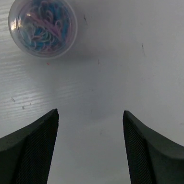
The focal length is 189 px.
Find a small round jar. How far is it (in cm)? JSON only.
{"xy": [43, 23], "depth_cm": 16.9}
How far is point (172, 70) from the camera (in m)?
0.277
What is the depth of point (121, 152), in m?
0.302
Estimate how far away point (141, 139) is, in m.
0.087
